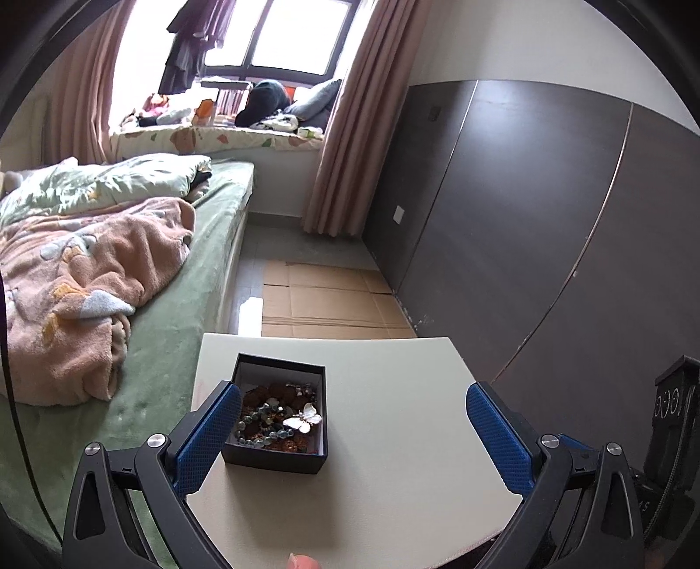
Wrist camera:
Q1. Find the depth of point column 239, row 288.
A1. I'd say 45.2 inches.

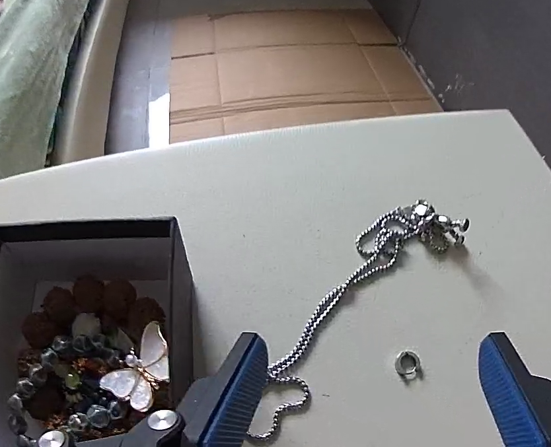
Q2. Find the depth of point column 245, row 78.
A2. I'd say 39.1 inches.

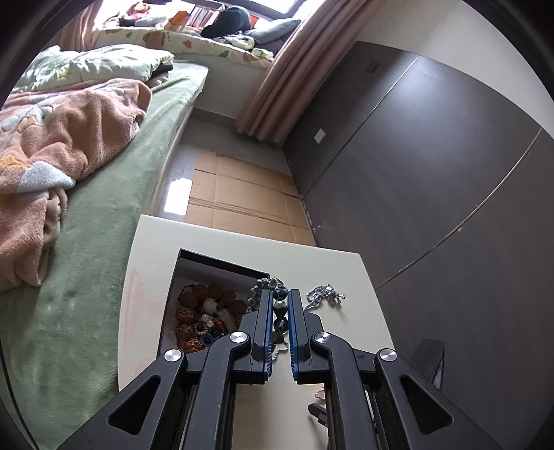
Q3. Find the depth of point column 221, row 356.
A3. I'd say 2.6 inches.

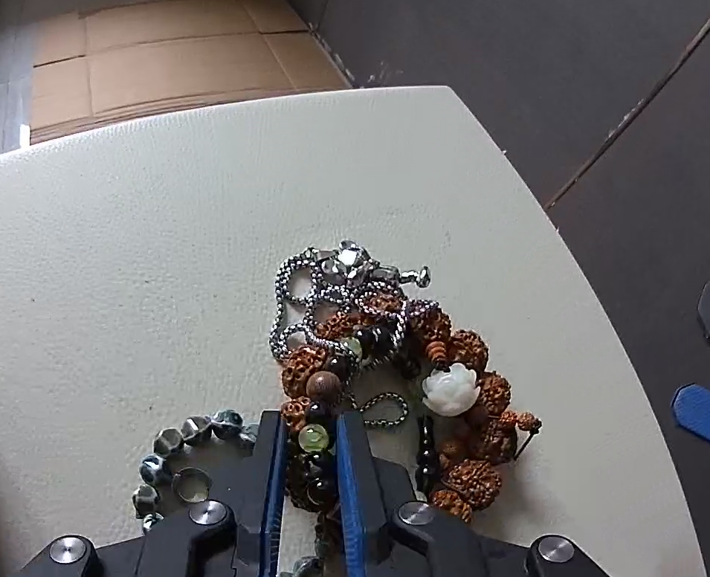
Q4. Find the depth of point column 693, row 276.
A4. I'd say 17.2 inches.

